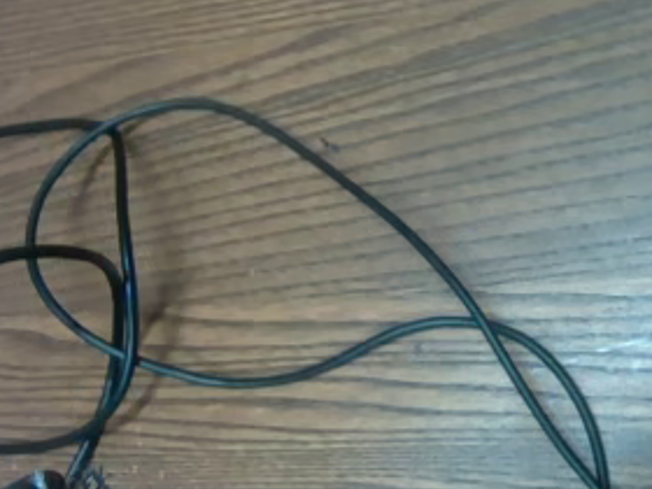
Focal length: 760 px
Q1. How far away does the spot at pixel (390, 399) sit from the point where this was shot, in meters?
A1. 0.287

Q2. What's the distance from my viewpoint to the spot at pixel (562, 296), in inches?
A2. 10.6

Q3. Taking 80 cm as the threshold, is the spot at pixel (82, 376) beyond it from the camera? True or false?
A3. False.

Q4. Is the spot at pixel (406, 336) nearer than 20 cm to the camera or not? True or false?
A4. False.

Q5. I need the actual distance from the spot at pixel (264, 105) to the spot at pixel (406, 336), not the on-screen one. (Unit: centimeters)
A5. 12.2

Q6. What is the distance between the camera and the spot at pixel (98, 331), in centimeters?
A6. 34.9

